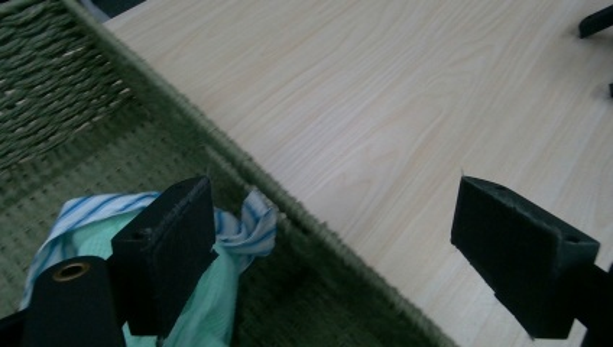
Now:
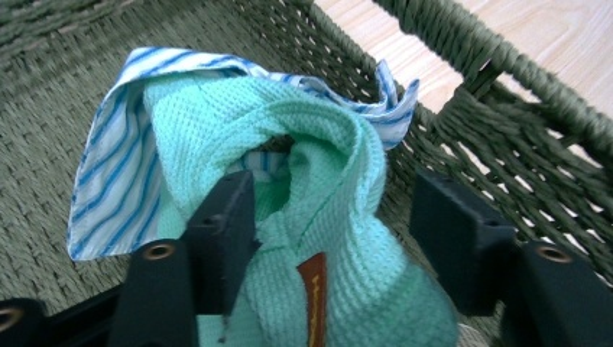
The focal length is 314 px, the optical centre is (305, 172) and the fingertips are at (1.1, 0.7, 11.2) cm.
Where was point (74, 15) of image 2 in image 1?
[31, 148]
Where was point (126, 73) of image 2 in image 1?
[57, 227]
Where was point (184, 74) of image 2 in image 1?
[103, 220]
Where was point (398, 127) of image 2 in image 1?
[263, 243]
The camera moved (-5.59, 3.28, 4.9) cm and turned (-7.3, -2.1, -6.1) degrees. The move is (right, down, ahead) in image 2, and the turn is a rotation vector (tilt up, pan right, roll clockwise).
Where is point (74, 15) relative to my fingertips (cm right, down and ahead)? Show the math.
Match in image 1: (31, 148)
Lens distortion: small
Without the rotation = (31, 148) rotated by (7.3, 2.1, 6.1) degrees = (51, 80)
Parallax in y = 80 - 15 = 65 px
Pixels from centre = 80 - 172 = -92 px
Depth = (focal length · move down - pixels from centre · move ahead) / parallax = (314 · 3.28 - (-92) · 4.9) / 65 = (1029.92 - (-450.8)) / 65 = 1480.72 / 65 = 22.8 cm
Right of the camera ≈ -16.9 cm
Down from the camera ≈ -11.6 cm
From the fingertips = (right, down, depth) - fingertips = (-16.9, -11.6, 22.8) - (1.1, 0.7, 11.2) = (-18.0, -12.3, 11.6) cm
Between the fingers? no
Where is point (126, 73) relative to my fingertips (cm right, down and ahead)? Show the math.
Match in image 1: (57, 227)
Lens distortion: small
Without the rotation = (57, 227) rotated by (7.3, 2.1, 6.1) degrees = (75, 161)
Parallax in y = 161 - 73 = 88 px
Pixels from centre = 161 - 172 = -11 px
Depth = (focal length · move down - pixels from centre · move ahead) / parallax = (314 · 3.28 - (-11) · 4.9) / 88 = (1029.92 - (-53.9)) / 88 = 1083.82 / 88 = 12.3 cm
Right of the camera ≈ -7.1 cm
Down from the camera ≈ -4.0 cm
From the fingertips = (right, down, depth) - fingertips = (-7.1, -4.0, 12.3) - (1.1, 0.7, 11.2) = (-8.2, -4.7, 1.1) cm
Between the fingers? no
